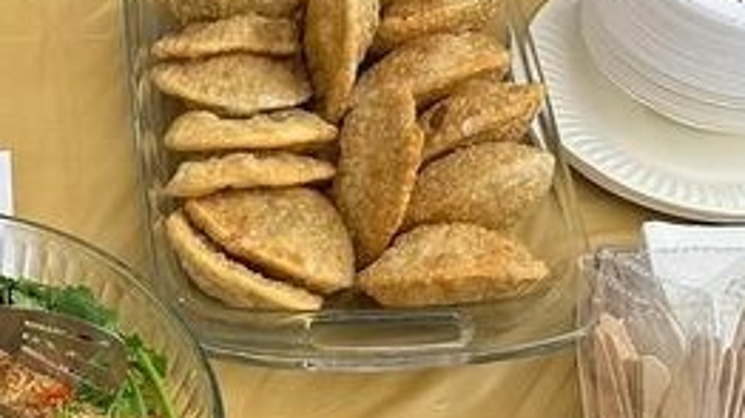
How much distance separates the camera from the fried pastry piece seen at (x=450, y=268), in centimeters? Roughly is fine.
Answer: 139 centimeters
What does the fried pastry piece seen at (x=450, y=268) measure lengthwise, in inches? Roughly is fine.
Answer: 4 inches
